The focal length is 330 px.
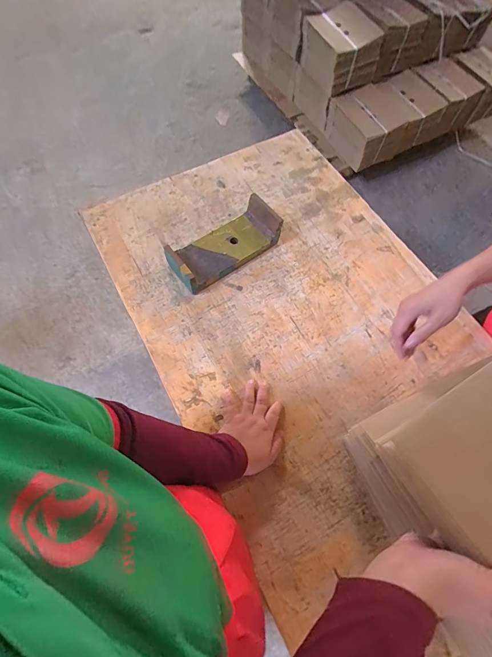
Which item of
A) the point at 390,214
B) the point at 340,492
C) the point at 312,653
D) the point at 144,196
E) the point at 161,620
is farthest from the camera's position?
the point at 390,214

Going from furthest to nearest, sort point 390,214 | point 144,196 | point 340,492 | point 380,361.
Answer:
point 390,214
point 144,196
point 380,361
point 340,492

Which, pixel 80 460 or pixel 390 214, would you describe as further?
pixel 390 214

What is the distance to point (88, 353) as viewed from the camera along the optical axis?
143.0 centimetres

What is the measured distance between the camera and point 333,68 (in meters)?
1.604

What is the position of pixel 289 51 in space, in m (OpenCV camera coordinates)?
(0.259, -1.663, 1.992)

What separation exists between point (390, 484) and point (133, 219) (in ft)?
2.338

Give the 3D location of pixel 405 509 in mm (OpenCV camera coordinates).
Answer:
(200, 226, 415)

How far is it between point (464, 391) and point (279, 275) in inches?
17.35

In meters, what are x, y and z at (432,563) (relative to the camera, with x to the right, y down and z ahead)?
(0.169, 0.212, 0.299)

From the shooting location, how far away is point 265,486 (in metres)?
0.533

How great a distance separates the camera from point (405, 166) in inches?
79.81

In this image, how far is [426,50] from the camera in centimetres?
180.4

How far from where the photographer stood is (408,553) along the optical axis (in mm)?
317

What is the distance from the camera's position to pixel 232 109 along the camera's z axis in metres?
2.315

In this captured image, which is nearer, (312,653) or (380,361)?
(312,653)

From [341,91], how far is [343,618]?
84.16 inches

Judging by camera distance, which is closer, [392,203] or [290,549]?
[290,549]

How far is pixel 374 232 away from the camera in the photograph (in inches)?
30.01

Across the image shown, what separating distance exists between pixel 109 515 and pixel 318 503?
0.425 m

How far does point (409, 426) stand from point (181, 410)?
37.9 centimetres

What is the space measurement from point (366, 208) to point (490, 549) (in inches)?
27.11

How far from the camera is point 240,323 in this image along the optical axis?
65.7cm
